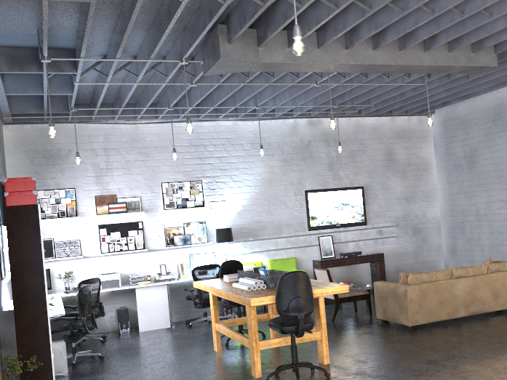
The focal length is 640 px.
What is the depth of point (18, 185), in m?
5.96
